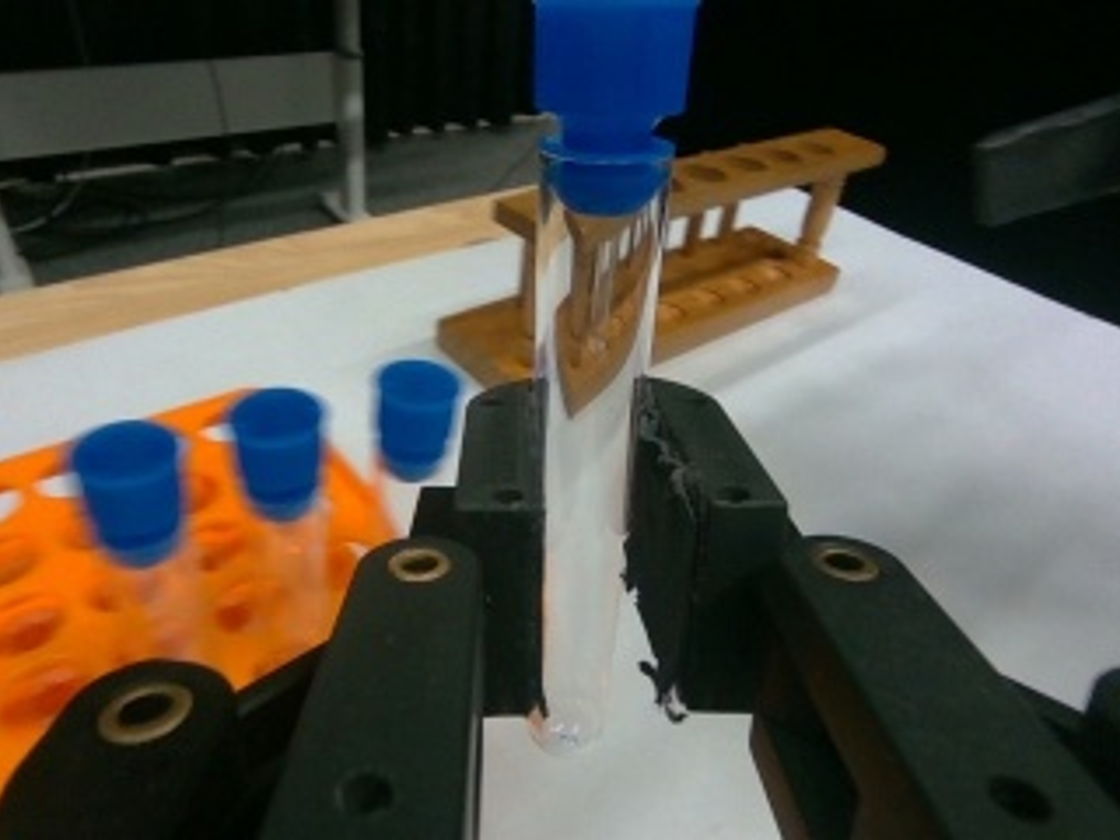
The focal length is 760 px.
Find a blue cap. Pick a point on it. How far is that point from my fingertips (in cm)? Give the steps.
Where the fingertips would meet: at (579, 472), depth: about 11.4 cm
Blue cap: at (414, 379), depth: about 14.0 cm
Forward = object depth - fingertip depth = 14.0 - 11.4 = 2.6 cm
Right of the fingertips: about -2.8 cm
Down from the fingertips: about -1.5 cm
Distance = sqrt(forward^2 + right^2 + down^2) = sqrt(2.6^2 + (-2.8)^2 + (-1.5)^2) = 4.1 cm
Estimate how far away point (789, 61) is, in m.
1.12
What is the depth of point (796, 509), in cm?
29.7
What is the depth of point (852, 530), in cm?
29.1
